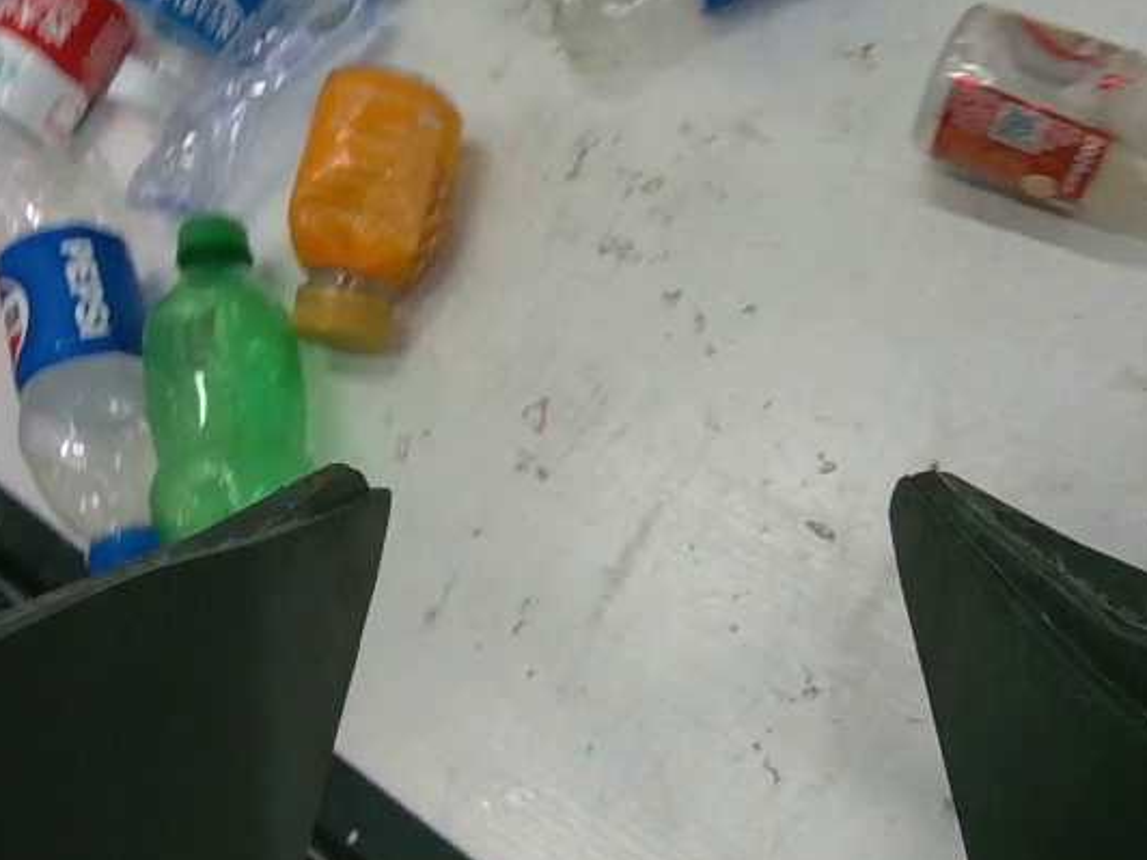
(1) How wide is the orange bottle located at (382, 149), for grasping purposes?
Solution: About 6.3 cm.
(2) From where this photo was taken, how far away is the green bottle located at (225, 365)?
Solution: About 36.7 cm.
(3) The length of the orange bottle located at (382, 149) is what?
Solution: About 11.9 cm.
